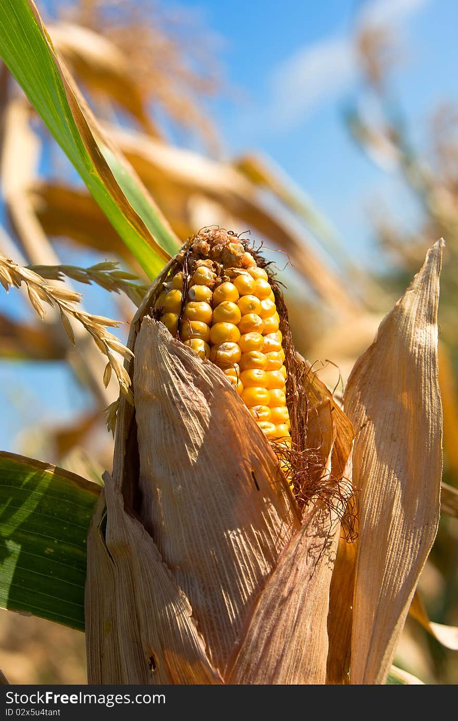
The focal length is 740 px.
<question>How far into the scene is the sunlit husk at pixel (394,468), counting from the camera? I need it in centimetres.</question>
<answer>About 23.8 centimetres.</answer>
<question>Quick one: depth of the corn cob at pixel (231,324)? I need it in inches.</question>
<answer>About 9.1 inches.</answer>
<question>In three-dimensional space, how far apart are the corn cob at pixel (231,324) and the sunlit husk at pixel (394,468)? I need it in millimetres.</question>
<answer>About 70 millimetres.</answer>
